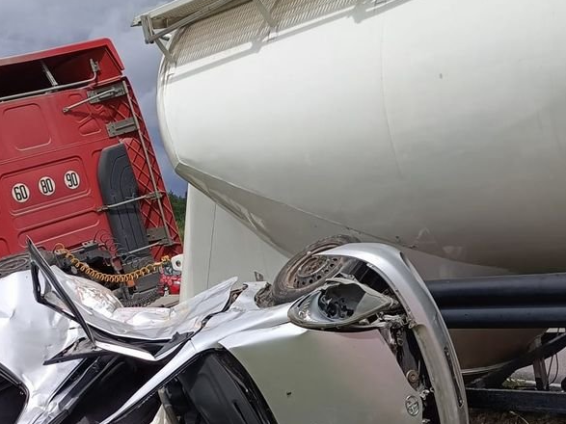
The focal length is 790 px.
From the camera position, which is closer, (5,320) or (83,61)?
(5,320)

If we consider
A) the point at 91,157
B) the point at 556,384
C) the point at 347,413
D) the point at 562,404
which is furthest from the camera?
the point at 91,157

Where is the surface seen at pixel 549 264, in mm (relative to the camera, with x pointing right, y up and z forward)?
(1346, -266, 4005)

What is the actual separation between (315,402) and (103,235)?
5.48 m

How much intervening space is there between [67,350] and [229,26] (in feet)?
7.18

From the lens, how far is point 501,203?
12.3 feet

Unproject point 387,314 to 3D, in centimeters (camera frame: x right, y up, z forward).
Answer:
(42, -41, 316)

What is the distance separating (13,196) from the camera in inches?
299

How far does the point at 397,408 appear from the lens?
2.99 metres

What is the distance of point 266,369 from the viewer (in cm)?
301

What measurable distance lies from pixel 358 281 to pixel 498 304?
0.93m

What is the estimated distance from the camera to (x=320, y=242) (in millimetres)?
3693

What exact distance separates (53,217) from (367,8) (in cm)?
472

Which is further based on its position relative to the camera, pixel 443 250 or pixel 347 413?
pixel 443 250

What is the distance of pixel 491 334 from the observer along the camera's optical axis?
4319mm

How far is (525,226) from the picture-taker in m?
3.80

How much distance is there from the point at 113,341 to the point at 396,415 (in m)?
1.28

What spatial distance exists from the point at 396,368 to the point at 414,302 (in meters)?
0.28

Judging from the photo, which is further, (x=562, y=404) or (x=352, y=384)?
(x=562, y=404)

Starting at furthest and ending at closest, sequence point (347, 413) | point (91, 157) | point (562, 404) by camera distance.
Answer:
point (91, 157) > point (562, 404) > point (347, 413)

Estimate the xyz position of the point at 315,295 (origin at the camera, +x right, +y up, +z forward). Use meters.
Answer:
(0.13, -0.33, 3.09)

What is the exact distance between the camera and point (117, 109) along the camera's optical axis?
8.37 meters

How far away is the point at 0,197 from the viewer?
24.7ft
